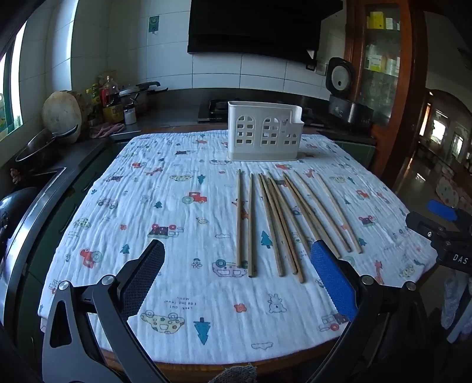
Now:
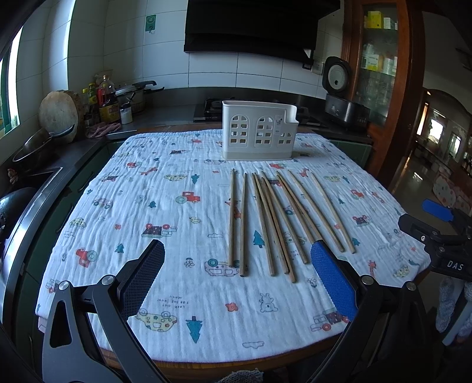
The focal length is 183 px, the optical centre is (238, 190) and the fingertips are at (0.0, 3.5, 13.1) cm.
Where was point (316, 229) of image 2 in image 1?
[323, 229]
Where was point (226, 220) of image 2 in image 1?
[233, 221]
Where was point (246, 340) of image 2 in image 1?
[254, 341]
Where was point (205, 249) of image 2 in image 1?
[212, 250]
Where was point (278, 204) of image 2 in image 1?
[285, 205]
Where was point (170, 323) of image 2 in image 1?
[177, 325]
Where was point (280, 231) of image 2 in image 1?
[287, 231]
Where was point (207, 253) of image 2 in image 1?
[215, 254]
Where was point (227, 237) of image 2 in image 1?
[234, 237]
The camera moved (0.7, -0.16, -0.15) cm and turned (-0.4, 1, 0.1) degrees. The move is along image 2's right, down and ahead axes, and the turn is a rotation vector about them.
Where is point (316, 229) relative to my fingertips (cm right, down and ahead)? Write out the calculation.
In image 1: (323, 229)
Lens distortion: small
Corrected for the turn = (323, 229) rotated by (0.4, -1, -0.1) degrees = (319, 227)
Disparity in x = 319 - 316 = 3 px, too small to triangulate
Depth ≈ 27.6 cm
Right of the camera ≈ 12.9 cm
Down from the camera ≈ 6.4 cm
Offset = (right, down, depth) - fingertips = (12.9, 6.4, 27.6) - (0.0, 3.5, 13.1) = (12.9, 2.9, 14.5) cm
Between the fingers? no
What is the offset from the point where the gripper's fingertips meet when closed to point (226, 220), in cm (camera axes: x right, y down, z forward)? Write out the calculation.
In image 1: (233, 221)
Lens distortion: small
Corrected for the turn = (233, 221) rotated by (0.4, -1, -0.1) degrees = (230, 220)
Disparity in x = 230 - 226 = 4 px, too small to triangulate
Depth ≈ 29.2 cm
Right of the camera ≈ -1.8 cm
Down from the camera ≈ 4.9 cm
Offset = (right, down, depth) - fingertips = (-1.8, 4.9, 29.2) - (0.0, 3.5, 13.1) = (-1.8, 1.4, 16.1) cm
Between the fingers? no
